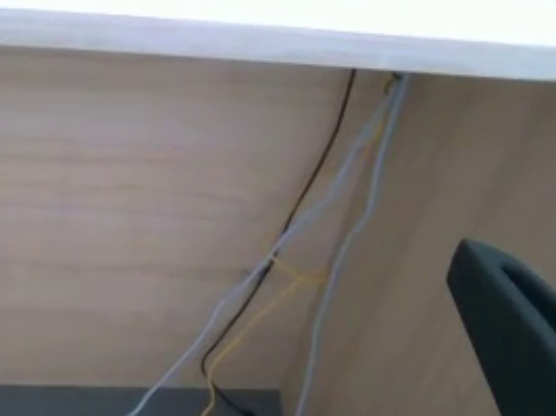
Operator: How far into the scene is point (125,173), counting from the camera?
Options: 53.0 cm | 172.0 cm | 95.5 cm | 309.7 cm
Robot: 95.5 cm
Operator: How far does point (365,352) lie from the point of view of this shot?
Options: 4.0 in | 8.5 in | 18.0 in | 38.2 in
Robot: 38.2 in
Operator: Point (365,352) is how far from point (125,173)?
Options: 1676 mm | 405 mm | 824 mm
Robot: 405 mm
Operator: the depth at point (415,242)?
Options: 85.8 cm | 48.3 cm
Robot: 85.8 cm
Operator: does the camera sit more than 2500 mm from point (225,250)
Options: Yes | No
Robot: No
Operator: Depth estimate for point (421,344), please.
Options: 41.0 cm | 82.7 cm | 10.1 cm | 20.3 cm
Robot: 82.7 cm
